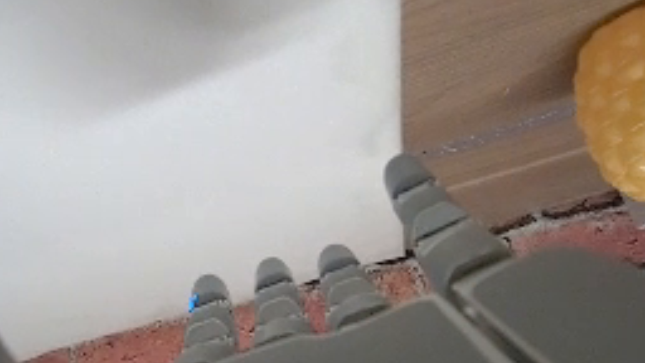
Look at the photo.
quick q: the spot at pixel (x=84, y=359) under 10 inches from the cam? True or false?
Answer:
False.
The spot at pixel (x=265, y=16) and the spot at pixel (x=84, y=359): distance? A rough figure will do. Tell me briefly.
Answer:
It's about 25 inches.
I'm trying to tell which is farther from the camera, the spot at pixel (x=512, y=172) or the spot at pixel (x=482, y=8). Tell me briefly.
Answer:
The spot at pixel (x=512, y=172), by depth.
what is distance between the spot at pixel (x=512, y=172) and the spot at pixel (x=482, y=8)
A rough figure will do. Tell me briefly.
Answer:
My estimate is 11 inches.
